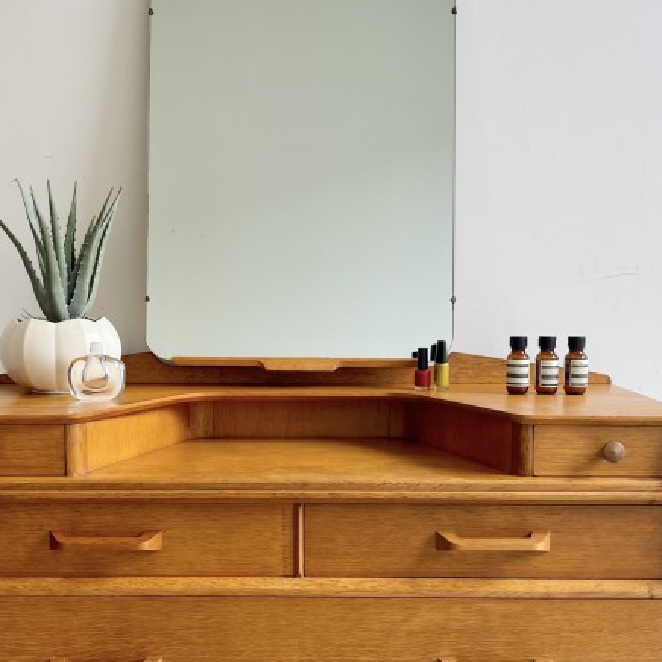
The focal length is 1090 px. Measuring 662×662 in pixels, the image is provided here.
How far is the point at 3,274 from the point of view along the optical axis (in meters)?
2.54

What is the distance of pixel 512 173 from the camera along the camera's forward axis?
2.57 meters

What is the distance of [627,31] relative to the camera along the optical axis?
101 inches

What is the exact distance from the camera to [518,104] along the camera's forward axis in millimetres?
2565

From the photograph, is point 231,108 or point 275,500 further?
point 231,108

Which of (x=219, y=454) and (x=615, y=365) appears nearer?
(x=219, y=454)

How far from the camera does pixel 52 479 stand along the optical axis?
6.07 feet

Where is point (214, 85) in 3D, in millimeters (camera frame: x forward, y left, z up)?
(2496, 262, 549)

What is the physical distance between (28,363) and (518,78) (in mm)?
1289

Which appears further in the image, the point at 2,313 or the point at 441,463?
the point at 2,313

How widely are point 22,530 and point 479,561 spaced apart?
31.3 inches

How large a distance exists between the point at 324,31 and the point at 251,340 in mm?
709

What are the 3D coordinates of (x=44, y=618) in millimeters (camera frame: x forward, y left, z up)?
(1840, 495, -497)

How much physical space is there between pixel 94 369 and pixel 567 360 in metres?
0.94

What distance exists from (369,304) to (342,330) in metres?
0.08

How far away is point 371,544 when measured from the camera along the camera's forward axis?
6.14ft

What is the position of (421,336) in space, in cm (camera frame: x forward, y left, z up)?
(248, -20, -1)

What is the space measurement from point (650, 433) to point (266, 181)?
1046 mm

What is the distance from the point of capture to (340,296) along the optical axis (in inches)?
97.0

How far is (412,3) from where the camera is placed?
8.25 feet

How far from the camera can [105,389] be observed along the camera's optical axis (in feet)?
6.93
